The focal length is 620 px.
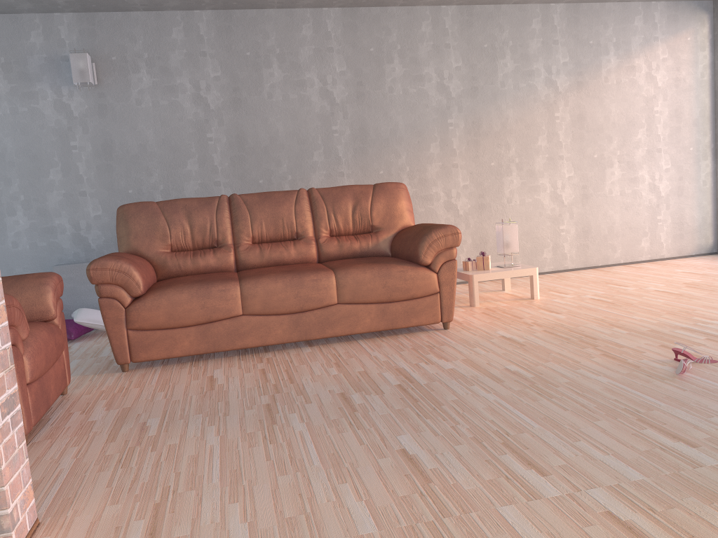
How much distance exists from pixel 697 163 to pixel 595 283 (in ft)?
6.78

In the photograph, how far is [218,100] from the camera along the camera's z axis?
5116mm

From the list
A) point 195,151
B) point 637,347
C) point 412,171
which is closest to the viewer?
point 637,347

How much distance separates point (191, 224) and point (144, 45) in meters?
1.78

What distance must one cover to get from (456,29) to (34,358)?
4431mm

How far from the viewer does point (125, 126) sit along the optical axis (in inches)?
196

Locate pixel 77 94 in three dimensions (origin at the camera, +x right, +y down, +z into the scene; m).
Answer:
(-2.21, -1.37, 4.88)

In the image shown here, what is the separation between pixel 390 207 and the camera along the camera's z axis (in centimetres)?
446

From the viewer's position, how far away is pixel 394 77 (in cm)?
541

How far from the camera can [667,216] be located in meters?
6.13

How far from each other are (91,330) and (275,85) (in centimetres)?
246

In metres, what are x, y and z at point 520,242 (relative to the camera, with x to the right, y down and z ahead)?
(1.51, -0.25, 5.81)

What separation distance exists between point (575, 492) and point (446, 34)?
4.61 metres

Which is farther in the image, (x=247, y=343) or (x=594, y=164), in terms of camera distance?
(x=594, y=164)

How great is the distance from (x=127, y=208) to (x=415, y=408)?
2.62m

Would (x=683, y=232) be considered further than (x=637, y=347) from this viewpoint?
Yes

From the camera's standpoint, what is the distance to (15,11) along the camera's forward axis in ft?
15.4

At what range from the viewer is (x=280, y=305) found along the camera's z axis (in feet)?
11.8

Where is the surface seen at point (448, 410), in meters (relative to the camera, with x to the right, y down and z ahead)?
(0.35, 0.56, 2.46)

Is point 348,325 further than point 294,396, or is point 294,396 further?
point 348,325

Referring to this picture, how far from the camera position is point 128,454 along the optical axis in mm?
2280

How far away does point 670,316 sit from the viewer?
12.3 ft

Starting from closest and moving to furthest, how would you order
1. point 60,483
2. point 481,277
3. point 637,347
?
point 60,483
point 637,347
point 481,277
